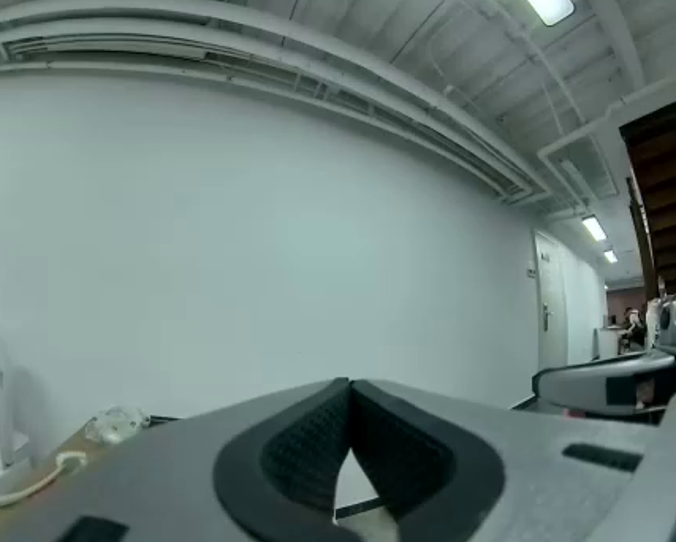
1. Can you tell how far the wall at (x=349, y=292) is from the camera? Roughly is fine.
1.4 meters.
2. Give me the direct distance from pixel (x=352, y=205) to pixel (x=453, y=332). Roughly is fine.
1.2 meters.
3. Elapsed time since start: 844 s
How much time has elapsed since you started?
844 seconds have elapsed since the start.
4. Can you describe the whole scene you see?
You are looking over a grey and black gripper towards a large, plain, pale wall in an indoor space. White pipes run beneath the ceiling, and on the right there is a door and a corridor with ceiling lights. At the lower left, a clear crumpled plastic item and a white cord lie on a wooden-looking surface.
5. How far is pixel (x=425, y=200) away from the wall at (x=349, y=292)? Roughly is fine.
1.1 meters.
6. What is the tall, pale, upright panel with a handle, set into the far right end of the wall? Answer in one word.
Door
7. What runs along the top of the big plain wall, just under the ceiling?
White pipes
8. Check whether the distance from the camera to pixel (x=288, y=70) exceeds 0.7 meters.
Yes.
